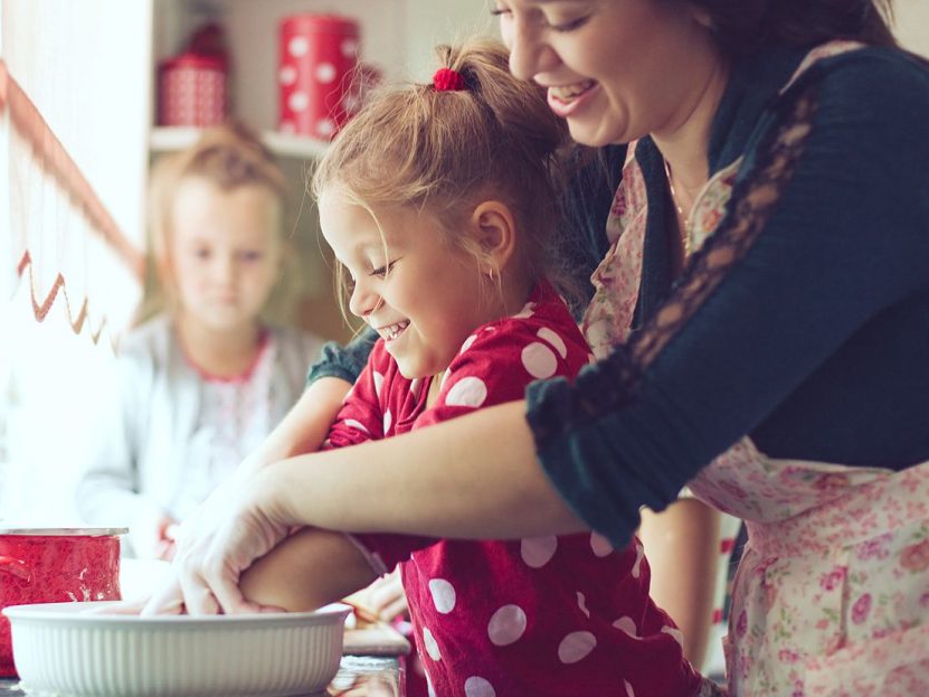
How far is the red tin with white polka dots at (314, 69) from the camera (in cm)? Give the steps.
Endpoints: (319, 12), (317, 140)
Actual span ≈ 26.7 cm
Apparent span = √((319 − 317)² + (140 − 12)²) = 128 px
Focal length ≈ 1330 px
Distance from the camera = focal length × actual span / apparent span = 1330 × 26.7 / 128 = 277.4 cm
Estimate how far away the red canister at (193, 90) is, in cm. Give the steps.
Endpoints: (192, 52), (192, 128)
Actual span ≈ 15.9 cm
Apparent span = 128 − 52 = 76 px
Distance from the camera = focal length × actual span / apparent span = 1330 × 15.9 / 76 = 278.2 cm
